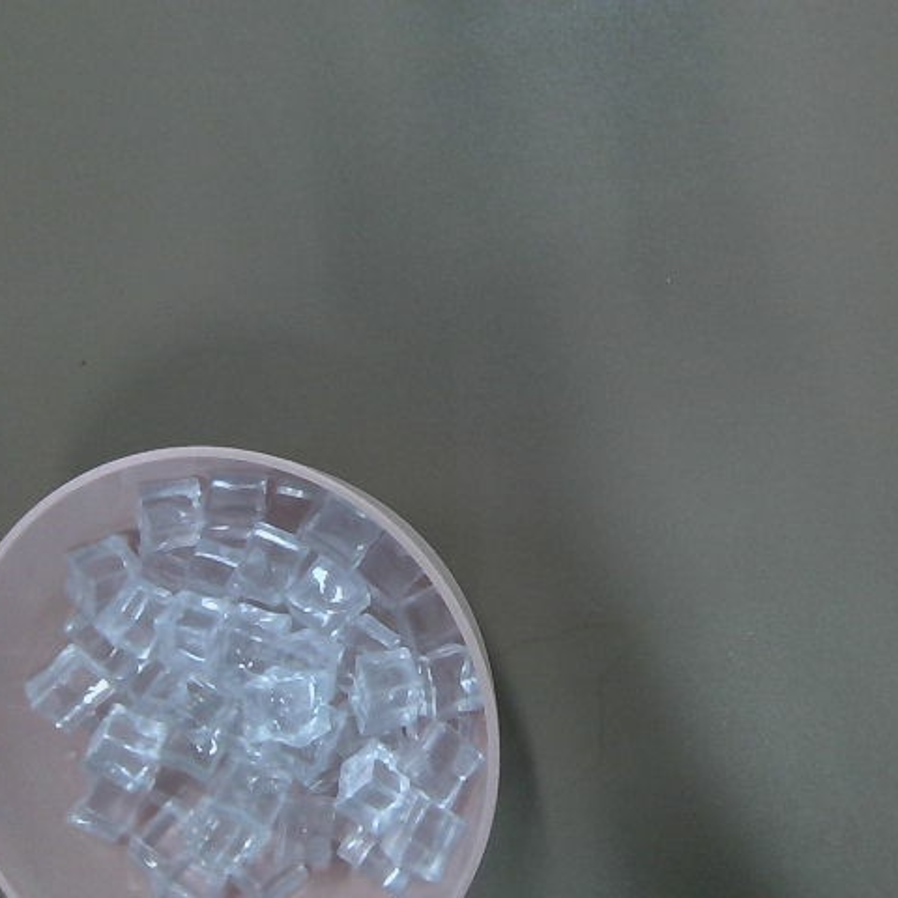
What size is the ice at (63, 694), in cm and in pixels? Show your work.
Real size: about 2.6 cm
Endpoints: (42, 713), (95, 666)
Size in pixels = sqrt((95 - 42)^2 + (713 - 666)^2) = 71 px
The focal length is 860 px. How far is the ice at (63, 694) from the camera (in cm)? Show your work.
Depth = focal length * real size / size in pixels = 860 * 2.6 / 71 = 31.5 cm
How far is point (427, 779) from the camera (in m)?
0.319
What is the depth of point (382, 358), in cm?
37.6
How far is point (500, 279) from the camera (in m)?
0.367
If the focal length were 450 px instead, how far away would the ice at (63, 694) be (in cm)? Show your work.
Depth = focal length * real size / size in pixels = 450 * 2.6 / 71 = 16.5 cm
